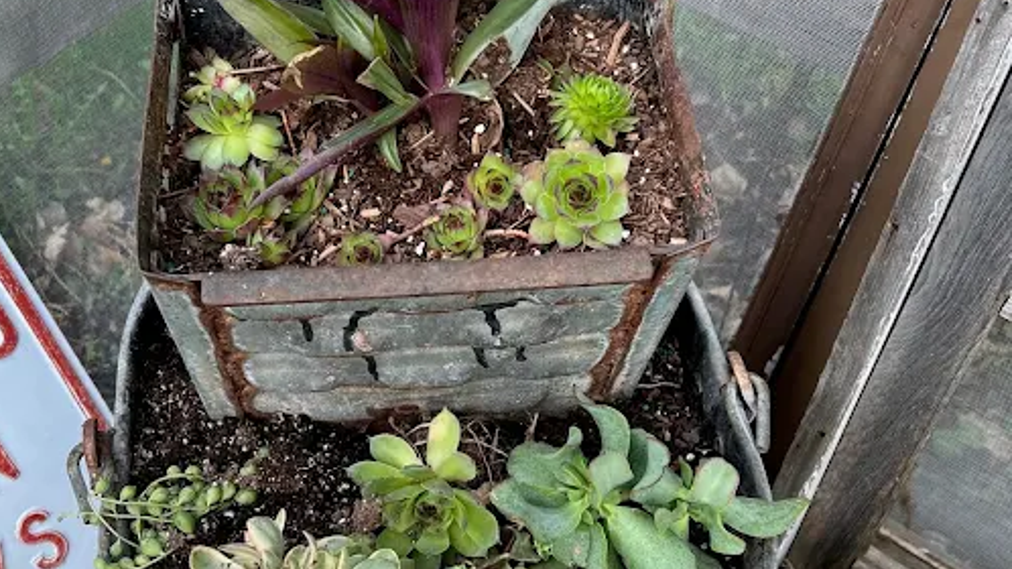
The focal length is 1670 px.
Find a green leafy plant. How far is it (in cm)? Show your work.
Location: (630, 513)
Edge pixels: (509, 476), (781, 533)
Size in the image = √((781 - 509)² + (533 - 476)²) = 278 px
Physical size ≈ 15.2 cm
Distance from the camera = focal length × physical size / size in the image = 1670 × 15.2 / 278 = 91.3 cm
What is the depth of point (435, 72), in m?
0.89
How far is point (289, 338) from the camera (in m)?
0.88
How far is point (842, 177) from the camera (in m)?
1.21
